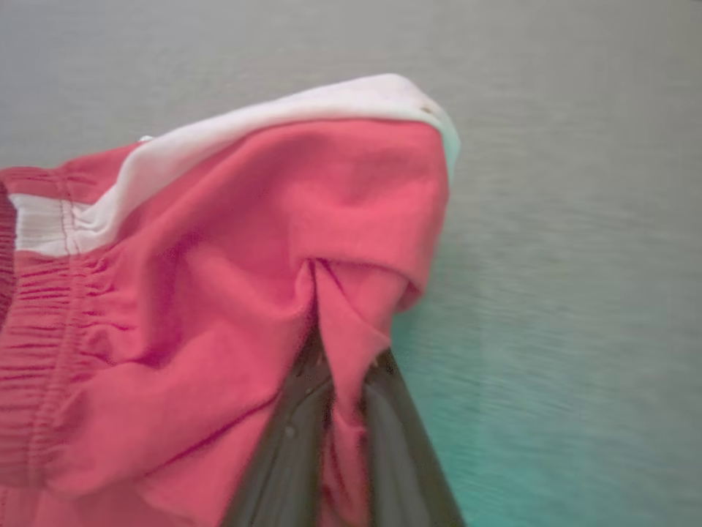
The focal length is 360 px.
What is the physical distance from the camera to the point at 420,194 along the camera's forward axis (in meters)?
0.092

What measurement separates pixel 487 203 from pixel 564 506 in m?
0.108

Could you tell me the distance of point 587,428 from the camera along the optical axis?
4.31 inches

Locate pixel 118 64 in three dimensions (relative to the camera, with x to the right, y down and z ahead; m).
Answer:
(-0.148, -0.126, 0.230)

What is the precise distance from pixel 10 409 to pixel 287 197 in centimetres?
9.3

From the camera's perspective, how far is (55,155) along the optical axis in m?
0.192

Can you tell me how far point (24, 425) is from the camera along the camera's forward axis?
0.086 meters

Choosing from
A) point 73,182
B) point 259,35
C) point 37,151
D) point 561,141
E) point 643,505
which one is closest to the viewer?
point 643,505

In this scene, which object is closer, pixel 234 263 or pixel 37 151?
pixel 234 263

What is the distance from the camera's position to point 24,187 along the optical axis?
117mm

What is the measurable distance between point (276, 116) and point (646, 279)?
13.7 cm

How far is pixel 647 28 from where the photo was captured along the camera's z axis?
0.199 m

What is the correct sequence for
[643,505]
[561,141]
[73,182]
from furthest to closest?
[561,141]
[73,182]
[643,505]

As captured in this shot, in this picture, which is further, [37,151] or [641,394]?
[37,151]

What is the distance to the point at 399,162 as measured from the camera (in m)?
0.094

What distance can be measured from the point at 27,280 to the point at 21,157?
0.461 feet

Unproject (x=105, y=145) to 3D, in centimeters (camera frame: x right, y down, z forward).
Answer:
(-13.0, -6.3, 19.0)

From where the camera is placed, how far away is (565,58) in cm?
18.9

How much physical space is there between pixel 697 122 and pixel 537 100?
69mm

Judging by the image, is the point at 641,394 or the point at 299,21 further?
the point at 299,21

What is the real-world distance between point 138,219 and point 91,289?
0.026 meters

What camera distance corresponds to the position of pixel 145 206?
4.42 inches

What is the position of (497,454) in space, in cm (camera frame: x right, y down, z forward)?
(4.6, 6.0, 10.9)
